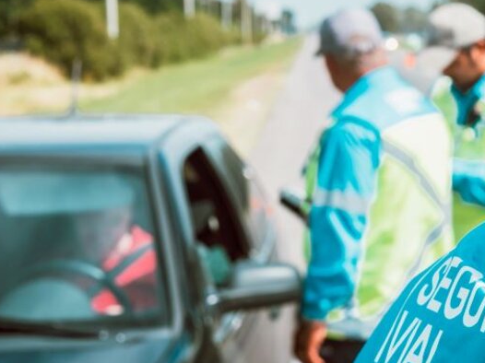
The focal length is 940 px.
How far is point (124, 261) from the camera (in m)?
3.186
